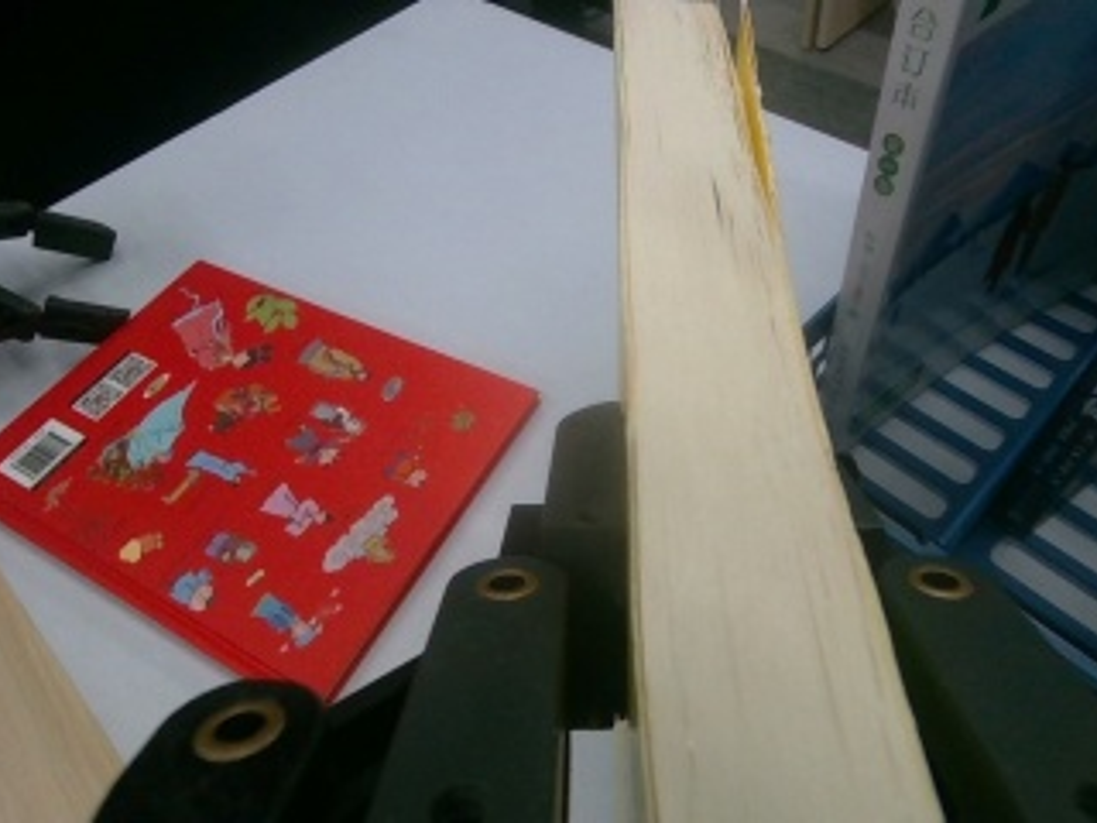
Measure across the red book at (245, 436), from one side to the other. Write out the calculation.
Real size ≈ 17.3 cm
Edges: (138, 605), (326, 310)
Size in pixels = sqrt((326 - 138)^2 + (605 - 310)^2) = 350 px
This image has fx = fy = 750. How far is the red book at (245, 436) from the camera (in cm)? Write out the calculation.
Depth = focal length * real size / size in pixels = 750 * 17.3 / 350 = 37.1 cm
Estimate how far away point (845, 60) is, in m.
1.676
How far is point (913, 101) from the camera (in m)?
0.205
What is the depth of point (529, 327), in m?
0.409
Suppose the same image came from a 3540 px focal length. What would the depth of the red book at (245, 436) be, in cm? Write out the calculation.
Depth = focal length * real size / size in pixels = 3540 * 17.3 / 350 = 175.0 cm
